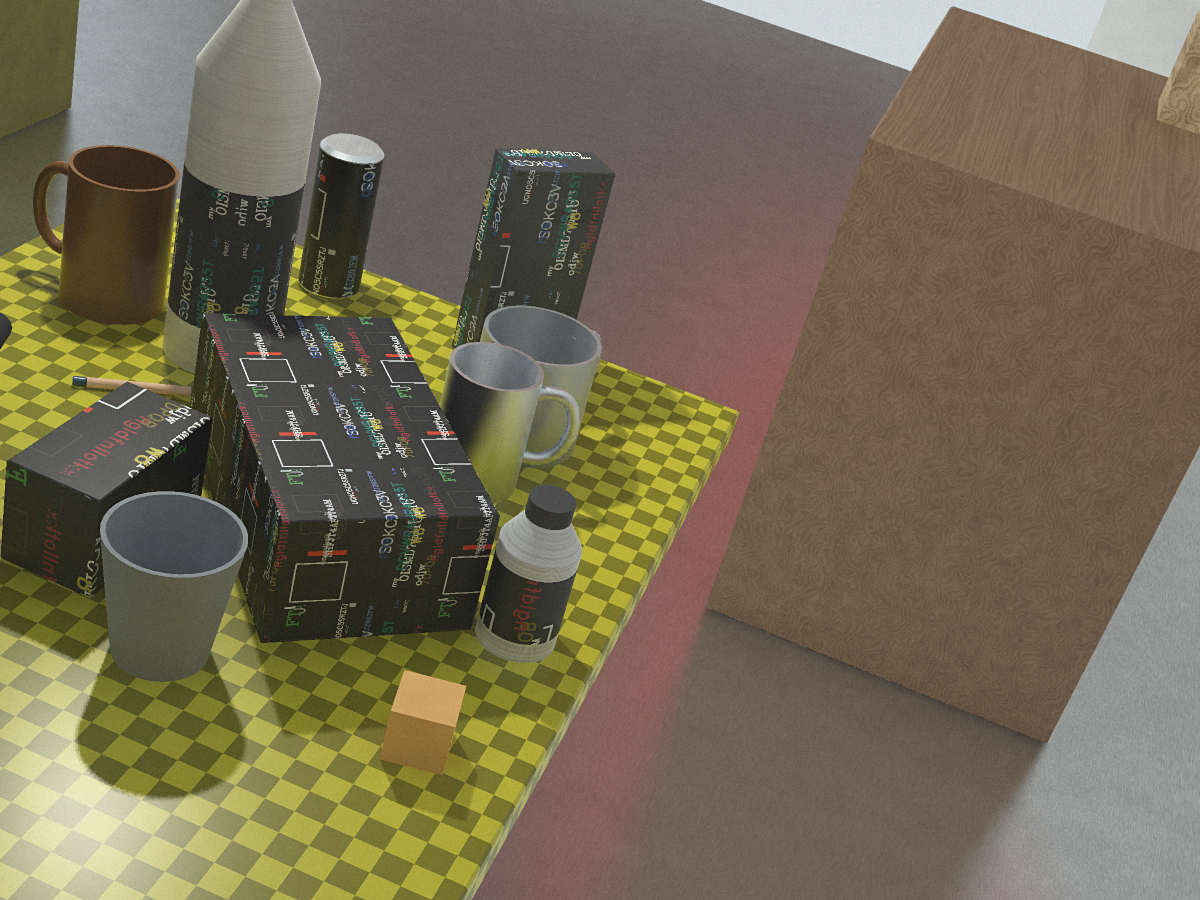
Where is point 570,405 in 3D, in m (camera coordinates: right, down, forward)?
(-0.021, -0.032, 1.175)

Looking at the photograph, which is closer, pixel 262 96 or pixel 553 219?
pixel 262 96

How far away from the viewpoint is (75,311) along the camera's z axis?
4.132 feet

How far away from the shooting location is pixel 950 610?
2.35 m

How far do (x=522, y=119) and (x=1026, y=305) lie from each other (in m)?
2.20

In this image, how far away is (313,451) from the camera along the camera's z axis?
101.0 centimetres

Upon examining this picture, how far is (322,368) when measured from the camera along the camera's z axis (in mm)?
1098

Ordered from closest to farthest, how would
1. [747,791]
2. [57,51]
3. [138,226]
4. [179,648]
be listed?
[179,648]
[138,226]
[747,791]
[57,51]

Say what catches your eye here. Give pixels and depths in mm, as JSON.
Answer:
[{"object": "cube", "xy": [422, 722], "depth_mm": 912}]

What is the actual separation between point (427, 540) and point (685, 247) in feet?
8.94

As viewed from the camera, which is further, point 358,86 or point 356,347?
point 358,86

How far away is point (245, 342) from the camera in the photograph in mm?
1103

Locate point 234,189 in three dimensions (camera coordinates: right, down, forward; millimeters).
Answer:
(-260, -186, 1150)

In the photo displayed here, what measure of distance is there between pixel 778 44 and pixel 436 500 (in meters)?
4.50

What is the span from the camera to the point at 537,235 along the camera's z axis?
50.64 inches

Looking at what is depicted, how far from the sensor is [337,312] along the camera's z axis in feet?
4.48

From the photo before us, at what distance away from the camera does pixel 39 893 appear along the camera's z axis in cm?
79.4

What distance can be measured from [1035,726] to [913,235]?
0.78 meters
